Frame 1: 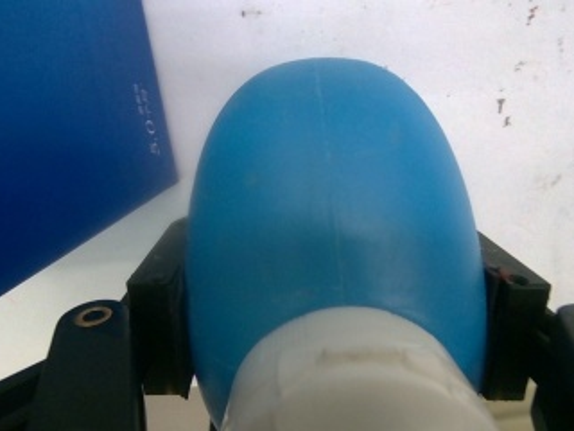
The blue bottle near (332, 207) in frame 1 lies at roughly 0.07 m from the camera.
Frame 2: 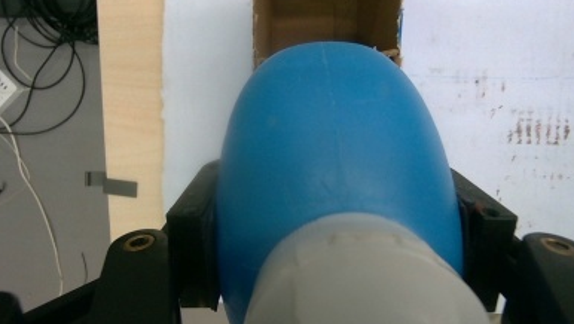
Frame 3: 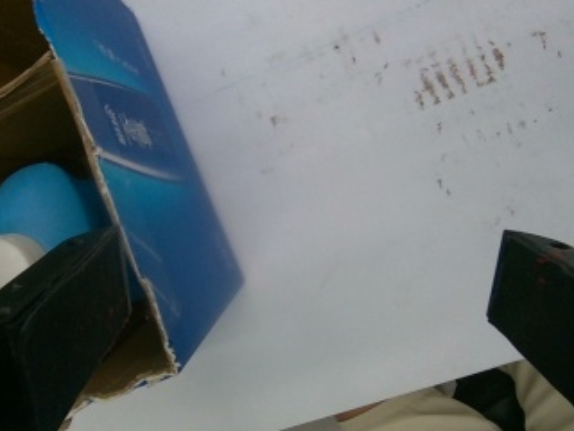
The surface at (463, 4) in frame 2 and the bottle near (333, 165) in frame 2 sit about 0.40 m from each other.
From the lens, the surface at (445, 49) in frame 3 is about 0.32 m away.
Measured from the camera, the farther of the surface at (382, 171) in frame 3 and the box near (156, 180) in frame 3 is the surface at (382, 171) in frame 3.
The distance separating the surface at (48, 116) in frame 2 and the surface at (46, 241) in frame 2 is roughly 0.46 m.
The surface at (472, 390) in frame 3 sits 0.57 m from the camera.
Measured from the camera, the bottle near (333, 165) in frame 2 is 0.07 m away.
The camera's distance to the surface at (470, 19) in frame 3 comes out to 0.31 m.
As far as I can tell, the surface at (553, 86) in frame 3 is 0.32 m from the camera.
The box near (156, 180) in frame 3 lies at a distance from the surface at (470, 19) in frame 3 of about 0.27 m.
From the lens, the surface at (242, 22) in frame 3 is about 0.32 m away.
